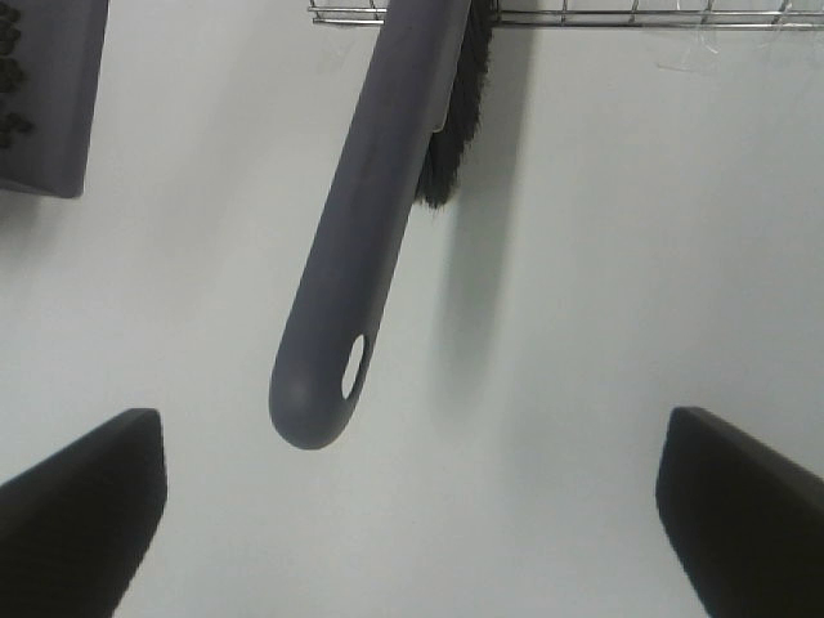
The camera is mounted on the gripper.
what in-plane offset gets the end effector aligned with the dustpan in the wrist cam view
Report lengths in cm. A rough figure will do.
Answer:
left by 23 centimetres; up by 4 centimetres
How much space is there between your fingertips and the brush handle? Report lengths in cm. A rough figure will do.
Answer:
11 centimetres
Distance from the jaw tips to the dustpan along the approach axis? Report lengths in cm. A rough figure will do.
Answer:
34 centimetres
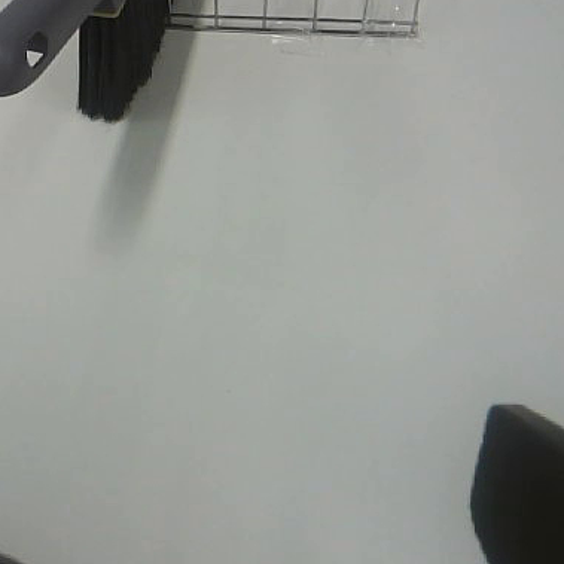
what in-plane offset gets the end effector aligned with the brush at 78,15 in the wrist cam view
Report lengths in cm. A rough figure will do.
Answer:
left by 5 centimetres; up by 6 centimetres
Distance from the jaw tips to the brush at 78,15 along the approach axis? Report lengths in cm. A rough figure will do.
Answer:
29 centimetres
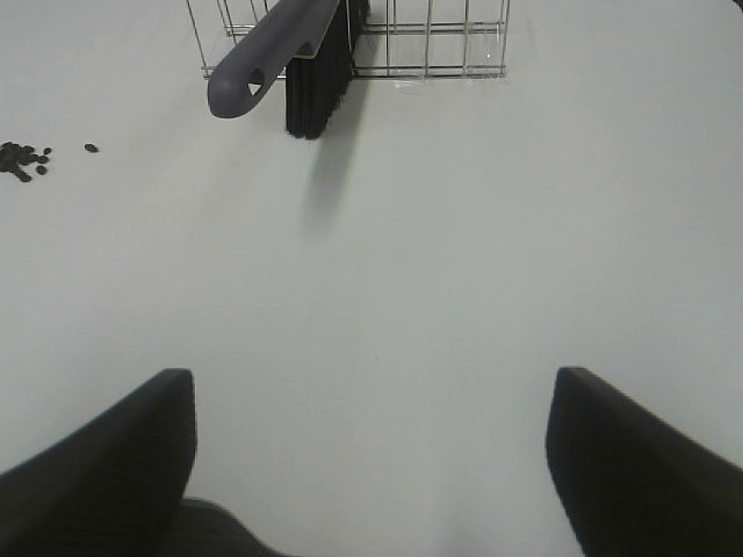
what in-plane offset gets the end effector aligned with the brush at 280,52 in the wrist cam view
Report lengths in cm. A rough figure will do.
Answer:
left by 5 centimetres; up by 6 centimetres
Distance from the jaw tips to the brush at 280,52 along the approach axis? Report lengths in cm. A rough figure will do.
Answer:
31 centimetres
